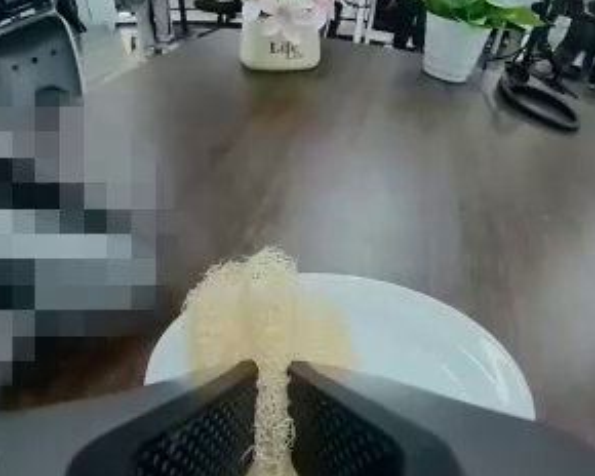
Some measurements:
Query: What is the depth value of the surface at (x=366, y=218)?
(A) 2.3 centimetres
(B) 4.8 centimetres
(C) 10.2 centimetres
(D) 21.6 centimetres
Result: (D) 21.6 centimetres
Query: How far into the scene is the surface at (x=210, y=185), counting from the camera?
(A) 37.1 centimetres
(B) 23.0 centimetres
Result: (B) 23.0 centimetres
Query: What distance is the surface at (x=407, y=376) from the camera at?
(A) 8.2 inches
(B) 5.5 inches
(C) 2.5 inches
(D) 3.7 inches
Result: (B) 5.5 inches
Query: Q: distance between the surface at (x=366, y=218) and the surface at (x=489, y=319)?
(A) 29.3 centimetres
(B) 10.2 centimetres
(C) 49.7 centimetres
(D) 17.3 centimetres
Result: (B) 10.2 centimetres
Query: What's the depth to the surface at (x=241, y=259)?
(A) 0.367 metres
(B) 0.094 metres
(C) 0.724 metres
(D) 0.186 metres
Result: (D) 0.186 metres
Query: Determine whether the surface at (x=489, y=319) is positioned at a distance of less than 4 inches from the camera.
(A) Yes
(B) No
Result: (B) No
